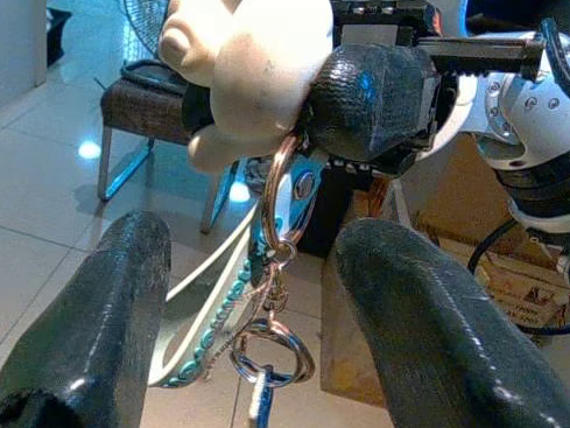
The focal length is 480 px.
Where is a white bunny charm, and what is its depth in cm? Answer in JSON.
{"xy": [262, 78], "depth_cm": 10.7}
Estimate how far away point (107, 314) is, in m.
0.066
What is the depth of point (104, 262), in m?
0.077
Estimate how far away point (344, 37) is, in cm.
15.7
